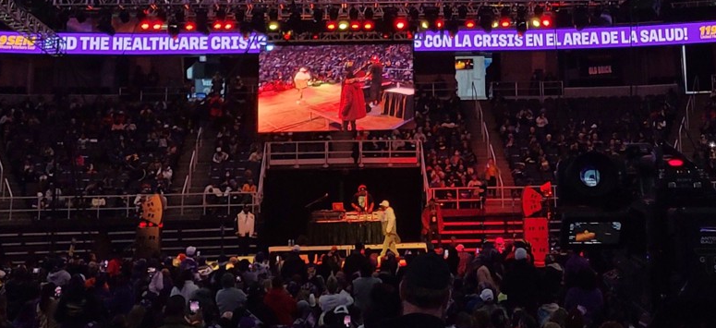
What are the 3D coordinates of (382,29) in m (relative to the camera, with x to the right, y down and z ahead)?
(0.65, -3.53, 22.77)

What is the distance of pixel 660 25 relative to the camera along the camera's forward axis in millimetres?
28926

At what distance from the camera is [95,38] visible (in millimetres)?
27873

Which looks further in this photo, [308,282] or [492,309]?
[308,282]

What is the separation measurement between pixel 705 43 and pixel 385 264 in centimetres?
2322

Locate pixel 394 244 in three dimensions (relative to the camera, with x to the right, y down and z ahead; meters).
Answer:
(0.81, 1.76, 19.05)

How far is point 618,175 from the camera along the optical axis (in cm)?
528

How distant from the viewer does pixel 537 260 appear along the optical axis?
59.7ft

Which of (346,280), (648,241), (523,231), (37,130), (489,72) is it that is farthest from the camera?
(489,72)

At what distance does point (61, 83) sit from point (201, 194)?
1120 centimetres

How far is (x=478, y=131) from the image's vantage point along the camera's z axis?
28.0 m

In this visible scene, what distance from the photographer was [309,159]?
24.7m

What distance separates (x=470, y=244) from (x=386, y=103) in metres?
5.63

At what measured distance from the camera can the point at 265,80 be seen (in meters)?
25.9

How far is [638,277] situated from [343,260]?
33.2 ft

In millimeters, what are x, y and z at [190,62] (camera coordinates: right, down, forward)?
(-6424, -3905, 33499)

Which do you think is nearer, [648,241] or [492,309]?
[648,241]

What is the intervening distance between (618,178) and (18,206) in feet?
70.1

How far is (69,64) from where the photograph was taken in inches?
1235

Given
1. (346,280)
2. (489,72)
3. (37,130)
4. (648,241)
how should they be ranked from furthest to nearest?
(489,72)
(37,130)
(346,280)
(648,241)

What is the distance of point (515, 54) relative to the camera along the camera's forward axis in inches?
1295

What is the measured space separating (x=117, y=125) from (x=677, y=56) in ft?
66.5

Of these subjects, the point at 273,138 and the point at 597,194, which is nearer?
the point at 597,194
